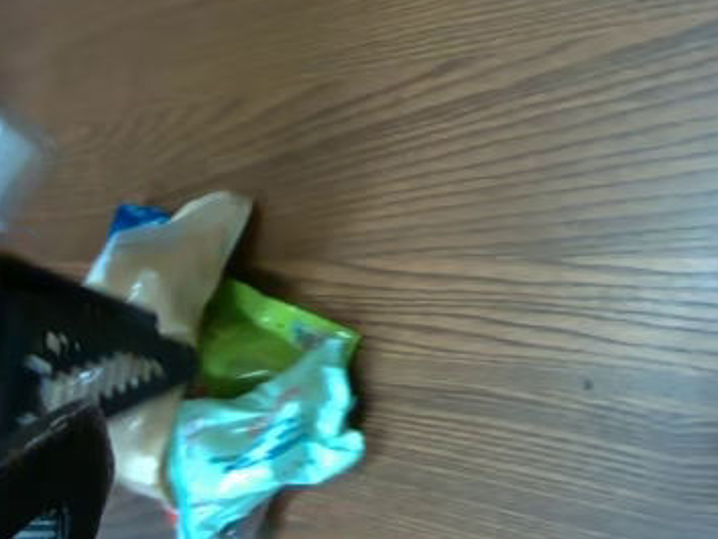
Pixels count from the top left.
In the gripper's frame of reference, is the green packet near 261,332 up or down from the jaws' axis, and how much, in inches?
down 7 in
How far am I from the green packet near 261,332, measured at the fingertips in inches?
roughly 14 in
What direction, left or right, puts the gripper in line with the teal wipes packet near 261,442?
left
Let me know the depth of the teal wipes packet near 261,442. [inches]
roughly 14 in
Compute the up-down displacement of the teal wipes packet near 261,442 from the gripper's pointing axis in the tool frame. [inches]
down 8 in
